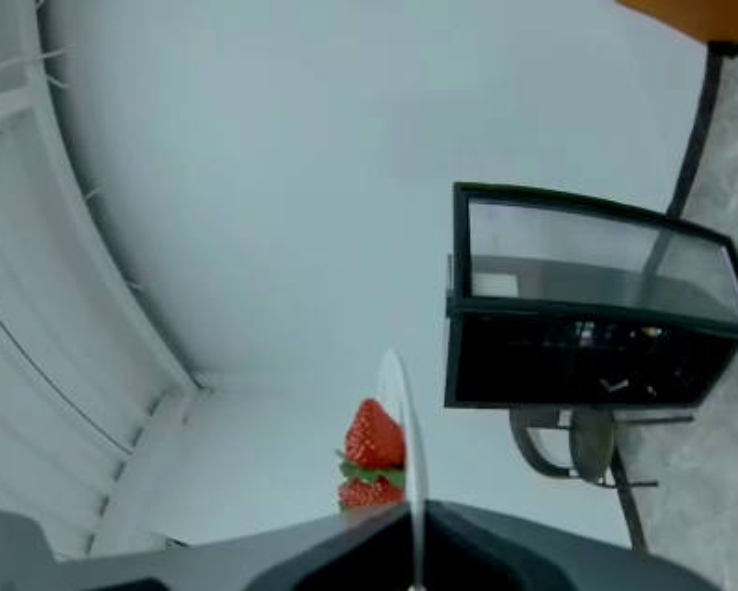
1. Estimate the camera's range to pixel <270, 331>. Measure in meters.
1.505 m
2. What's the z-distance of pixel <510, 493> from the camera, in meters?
0.953 m
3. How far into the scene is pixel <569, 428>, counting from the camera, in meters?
1.037 m
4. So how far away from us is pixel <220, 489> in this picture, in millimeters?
1193 mm
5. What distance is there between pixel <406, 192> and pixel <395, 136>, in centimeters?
20.1 cm
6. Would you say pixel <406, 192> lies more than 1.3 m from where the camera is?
no
